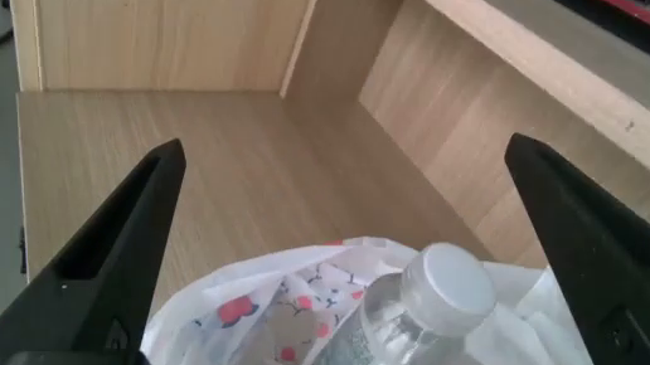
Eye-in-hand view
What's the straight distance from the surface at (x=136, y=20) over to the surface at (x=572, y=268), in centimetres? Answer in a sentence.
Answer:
The direct distance between the surface at (x=136, y=20) and the surface at (x=572, y=268) works out to 44.8 centimetres.
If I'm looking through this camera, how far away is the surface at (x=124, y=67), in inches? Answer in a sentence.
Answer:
The estimated depth of the surface at (x=124, y=67) from the camera is 17.3 inches.
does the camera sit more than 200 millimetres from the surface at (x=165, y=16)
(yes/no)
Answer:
yes
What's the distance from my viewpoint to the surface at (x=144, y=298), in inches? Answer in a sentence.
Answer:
Seen from the camera, the surface at (x=144, y=298) lies at a depth of 3.5 inches.
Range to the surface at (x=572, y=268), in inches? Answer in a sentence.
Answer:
The distance from the camera to the surface at (x=572, y=268) is 3.6 inches.
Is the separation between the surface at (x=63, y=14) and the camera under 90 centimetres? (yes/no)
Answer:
yes
